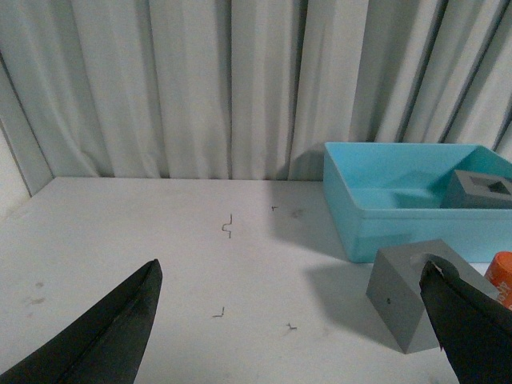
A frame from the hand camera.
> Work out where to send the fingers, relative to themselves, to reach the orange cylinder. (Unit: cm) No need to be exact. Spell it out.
right by twenty-seven centimetres; down by nineteen centimetres; forward by nineteen centimetres
